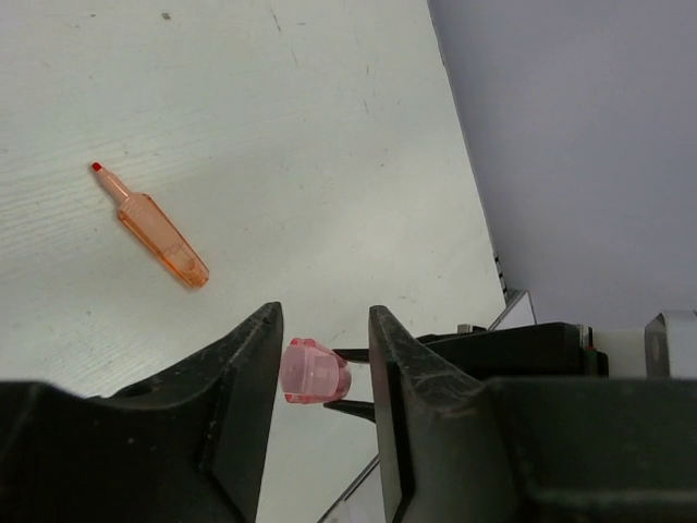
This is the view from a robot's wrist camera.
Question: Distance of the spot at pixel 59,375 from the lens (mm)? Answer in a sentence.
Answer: In this image, the depth of the spot at pixel 59,375 is roughly 285 millimeters.

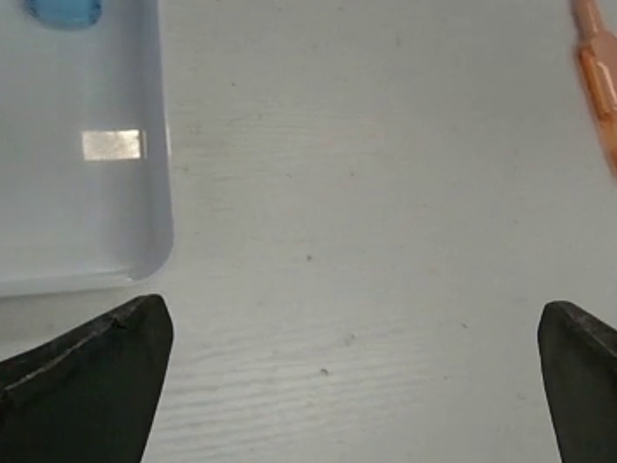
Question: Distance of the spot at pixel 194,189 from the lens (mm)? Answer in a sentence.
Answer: In this image, the depth of the spot at pixel 194,189 is roughly 306 millimeters.

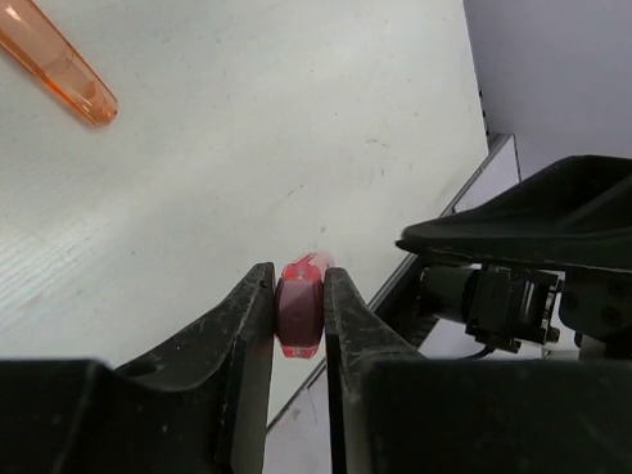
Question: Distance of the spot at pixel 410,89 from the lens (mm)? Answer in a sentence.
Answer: In this image, the depth of the spot at pixel 410,89 is roughly 517 millimeters.

